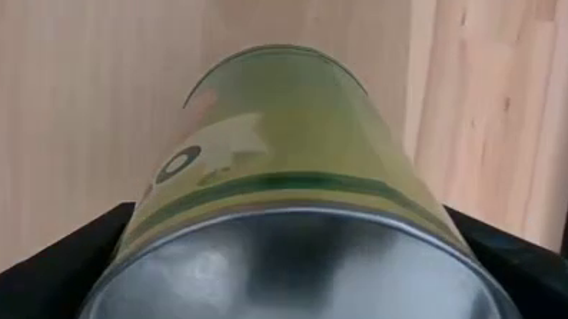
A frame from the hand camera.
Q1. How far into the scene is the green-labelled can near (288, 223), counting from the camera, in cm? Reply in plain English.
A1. The distance from the camera to the green-labelled can near (288, 223) is 6.4 centimetres.

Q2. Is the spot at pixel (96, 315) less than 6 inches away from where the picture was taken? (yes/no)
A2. Yes.

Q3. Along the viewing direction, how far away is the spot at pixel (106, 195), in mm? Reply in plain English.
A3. Along the camera's viewing axis, the spot at pixel (106, 195) is 168 millimetres out.

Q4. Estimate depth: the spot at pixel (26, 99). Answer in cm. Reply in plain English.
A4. The spot at pixel (26, 99) appears at a camera distance of 15.8 centimetres.

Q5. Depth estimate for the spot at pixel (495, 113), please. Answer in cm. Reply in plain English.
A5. Along the camera's viewing axis, the spot at pixel (495, 113) is 35.8 centimetres out.

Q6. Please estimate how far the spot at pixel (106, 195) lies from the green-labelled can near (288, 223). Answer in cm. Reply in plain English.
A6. The segment joining the spot at pixel (106, 195) and the green-labelled can near (288, 223) has a length of 12.3 centimetres.

